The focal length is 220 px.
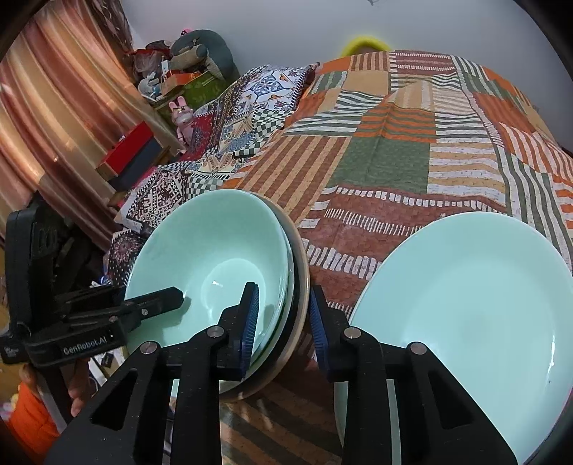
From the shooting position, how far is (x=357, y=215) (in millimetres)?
184

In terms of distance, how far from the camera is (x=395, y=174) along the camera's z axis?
195 mm

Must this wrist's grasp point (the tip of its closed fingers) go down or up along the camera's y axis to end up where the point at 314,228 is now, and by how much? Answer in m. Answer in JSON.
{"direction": "up", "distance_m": 0.045}

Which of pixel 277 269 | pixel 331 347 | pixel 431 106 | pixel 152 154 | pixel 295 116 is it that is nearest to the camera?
pixel 331 347

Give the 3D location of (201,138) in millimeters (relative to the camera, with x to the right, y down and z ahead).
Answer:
(-295, -369, 728)

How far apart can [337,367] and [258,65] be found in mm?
1693

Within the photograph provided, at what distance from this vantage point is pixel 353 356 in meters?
0.068

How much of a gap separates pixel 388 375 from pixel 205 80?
5.258 ft

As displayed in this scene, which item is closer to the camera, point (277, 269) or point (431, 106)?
point (277, 269)

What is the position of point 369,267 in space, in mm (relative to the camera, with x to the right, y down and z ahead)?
(66, 22, 152)

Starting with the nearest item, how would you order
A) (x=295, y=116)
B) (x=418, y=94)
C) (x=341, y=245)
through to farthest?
(x=341, y=245)
(x=418, y=94)
(x=295, y=116)

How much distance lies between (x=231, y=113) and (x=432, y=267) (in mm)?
703

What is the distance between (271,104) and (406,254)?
0.580 metres

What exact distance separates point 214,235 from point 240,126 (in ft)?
1.714

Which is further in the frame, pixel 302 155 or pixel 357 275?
pixel 302 155

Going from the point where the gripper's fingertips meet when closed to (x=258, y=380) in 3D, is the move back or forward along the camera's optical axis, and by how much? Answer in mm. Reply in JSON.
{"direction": "back", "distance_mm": 37}

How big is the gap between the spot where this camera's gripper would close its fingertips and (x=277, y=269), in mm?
22

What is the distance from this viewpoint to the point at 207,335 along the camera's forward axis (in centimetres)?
7.5

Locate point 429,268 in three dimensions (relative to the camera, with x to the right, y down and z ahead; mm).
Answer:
(93, 19, 114)

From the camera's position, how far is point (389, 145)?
227mm

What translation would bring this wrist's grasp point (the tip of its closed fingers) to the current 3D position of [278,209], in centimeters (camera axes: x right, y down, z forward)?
(-0.3, -5.5, 1.2)

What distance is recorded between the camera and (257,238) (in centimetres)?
15.7

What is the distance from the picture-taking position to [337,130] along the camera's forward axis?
28.9cm

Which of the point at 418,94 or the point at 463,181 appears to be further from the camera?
the point at 418,94

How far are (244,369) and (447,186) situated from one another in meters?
0.209

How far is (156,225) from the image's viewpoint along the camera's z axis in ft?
1.872

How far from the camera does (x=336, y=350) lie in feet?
0.232
